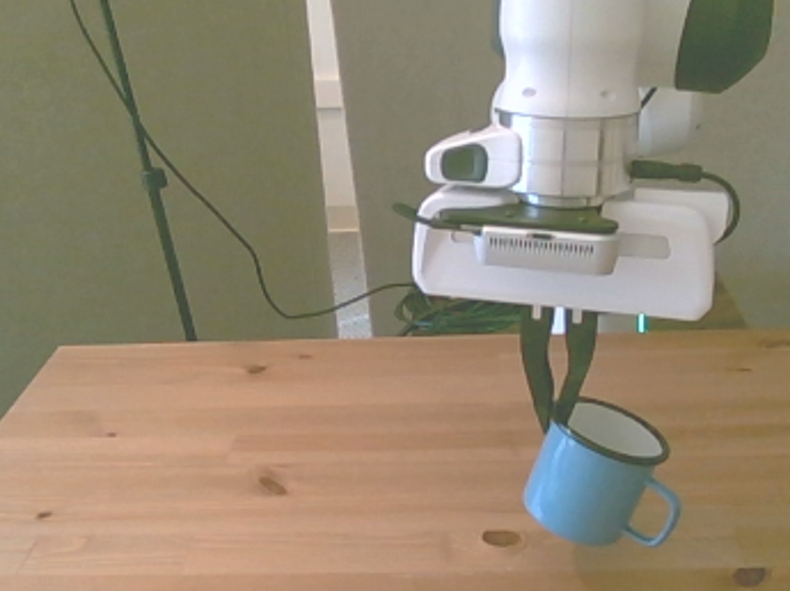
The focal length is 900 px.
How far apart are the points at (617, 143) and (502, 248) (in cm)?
10.1
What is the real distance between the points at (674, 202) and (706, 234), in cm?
2.8
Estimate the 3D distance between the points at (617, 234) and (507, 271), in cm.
7.6
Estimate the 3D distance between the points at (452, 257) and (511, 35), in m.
0.146
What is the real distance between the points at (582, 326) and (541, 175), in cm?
11.3
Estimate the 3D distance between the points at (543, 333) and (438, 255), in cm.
8.9
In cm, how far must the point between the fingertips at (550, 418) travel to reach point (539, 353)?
5.6
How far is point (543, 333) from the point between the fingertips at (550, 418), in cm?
7.0
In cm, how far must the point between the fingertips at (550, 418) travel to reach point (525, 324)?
7.8
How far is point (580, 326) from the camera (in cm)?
60.6
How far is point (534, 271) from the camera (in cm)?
59.1
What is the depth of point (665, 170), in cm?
55.4
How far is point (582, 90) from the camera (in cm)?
51.7
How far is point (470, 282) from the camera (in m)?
0.608
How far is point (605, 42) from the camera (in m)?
0.506
